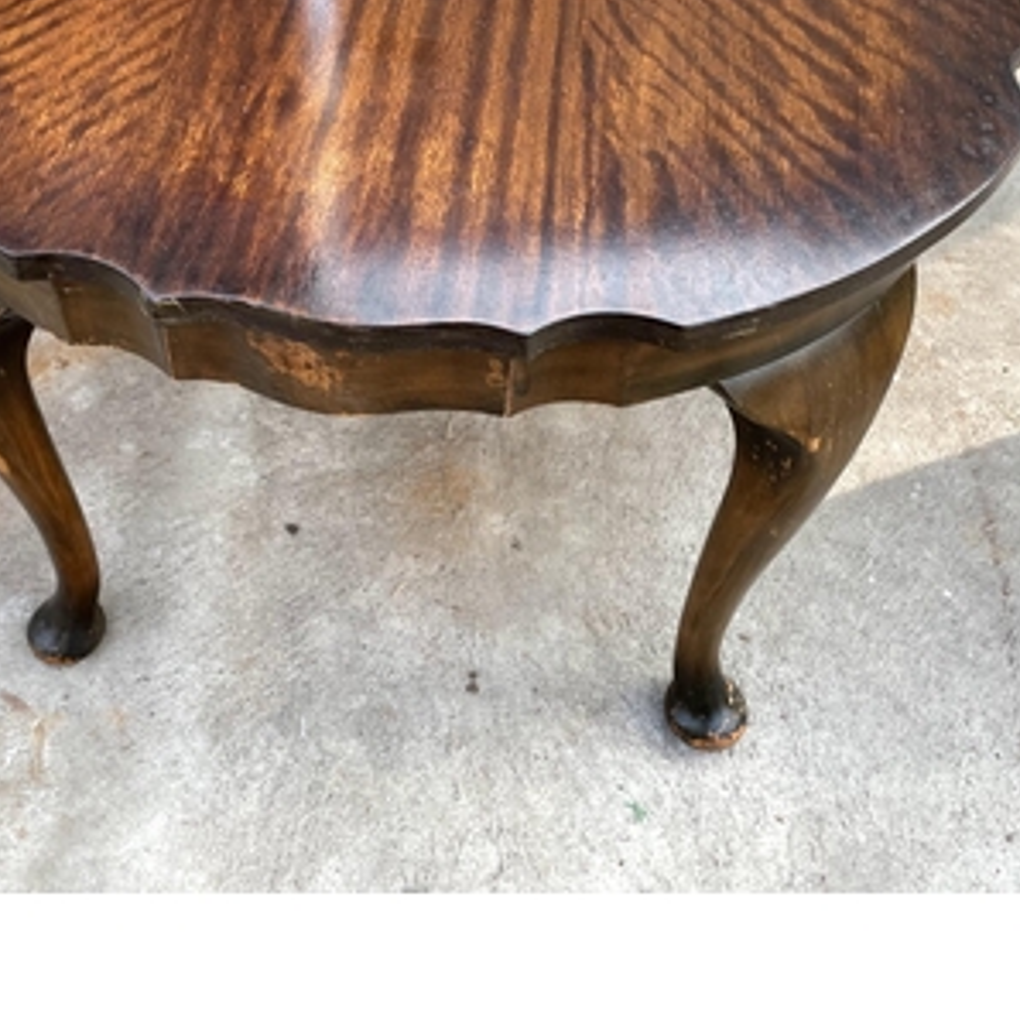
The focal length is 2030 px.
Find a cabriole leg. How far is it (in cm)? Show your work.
Position in the image: (778, 491)
Edge pixels: (672, 727), (912, 268)
Size in the image = √((912 − 672)² + (727 − 268)²) = 518 px
Physical size ≈ 27.4 cm
Depth = focal length × physical size / size in the image = 2030 × 27.4 / 518 = 107.4 cm
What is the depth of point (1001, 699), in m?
1.30
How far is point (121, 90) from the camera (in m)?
1.03
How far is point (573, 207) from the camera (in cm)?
98.6
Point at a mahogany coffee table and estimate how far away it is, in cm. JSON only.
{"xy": [439, 90], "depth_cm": 103.8}
